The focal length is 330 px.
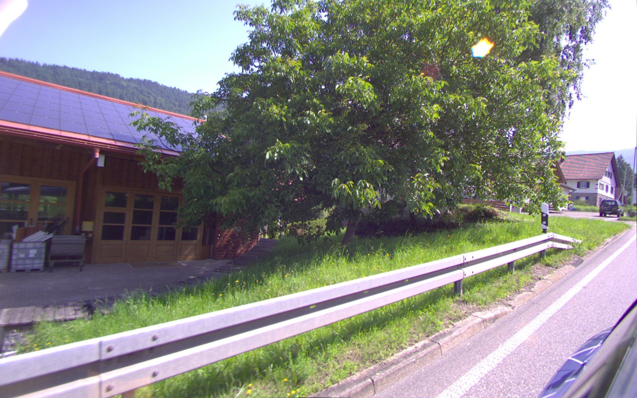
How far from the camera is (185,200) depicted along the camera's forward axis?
10.5 metres

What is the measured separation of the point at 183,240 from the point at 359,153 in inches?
729

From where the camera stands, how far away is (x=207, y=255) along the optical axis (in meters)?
18.8

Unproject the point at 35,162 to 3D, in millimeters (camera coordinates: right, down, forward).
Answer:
(-11763, -1316, 13892)

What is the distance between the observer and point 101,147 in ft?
38.6

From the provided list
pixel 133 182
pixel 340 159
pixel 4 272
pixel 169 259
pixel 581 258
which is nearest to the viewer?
pixel 340 159

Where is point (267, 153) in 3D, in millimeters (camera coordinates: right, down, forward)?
(-876, -754, 6189)

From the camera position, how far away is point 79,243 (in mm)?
13747

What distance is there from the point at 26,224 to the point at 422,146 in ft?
49.0

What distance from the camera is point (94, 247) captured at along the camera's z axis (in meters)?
15.3

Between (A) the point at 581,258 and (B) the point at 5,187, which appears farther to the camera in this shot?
(B) the point at 5,187

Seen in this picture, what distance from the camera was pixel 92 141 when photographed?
1176 cm

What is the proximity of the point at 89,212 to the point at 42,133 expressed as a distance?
525cm

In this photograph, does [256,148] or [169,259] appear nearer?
[256,148]

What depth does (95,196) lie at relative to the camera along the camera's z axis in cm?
1527

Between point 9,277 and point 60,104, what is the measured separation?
24.9 ft

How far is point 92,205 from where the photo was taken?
15.2 metres

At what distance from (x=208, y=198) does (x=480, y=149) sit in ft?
32.0

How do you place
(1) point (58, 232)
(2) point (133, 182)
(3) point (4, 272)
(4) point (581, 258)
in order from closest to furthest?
(4) point (581, 258) → (3) point (4, 272) → (1) point (58, 232) → (2) point (133, 182)

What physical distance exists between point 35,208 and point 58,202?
817 mm

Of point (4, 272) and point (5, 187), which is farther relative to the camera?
point (5, 187)

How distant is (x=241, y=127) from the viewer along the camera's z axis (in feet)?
25.5

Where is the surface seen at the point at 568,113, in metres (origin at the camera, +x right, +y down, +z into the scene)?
(11.97, -3.70, 15.49)
